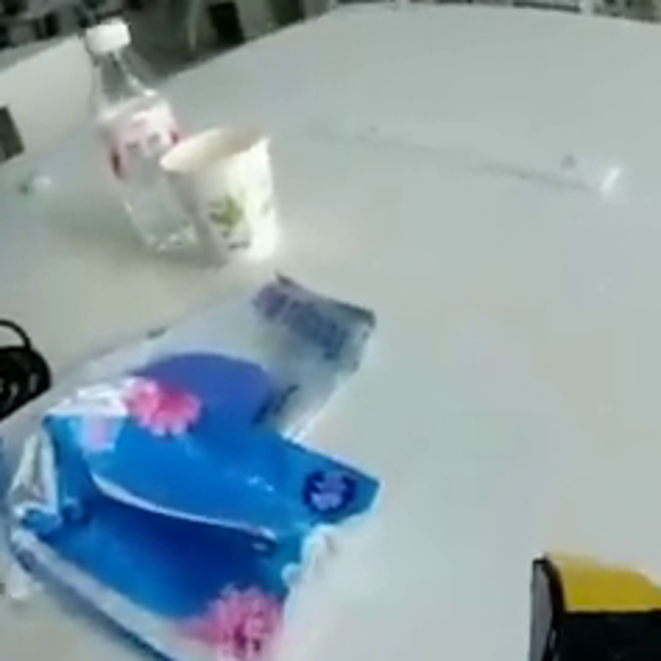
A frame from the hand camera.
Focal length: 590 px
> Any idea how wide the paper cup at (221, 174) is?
2.3 in
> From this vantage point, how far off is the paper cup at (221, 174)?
14.1 in
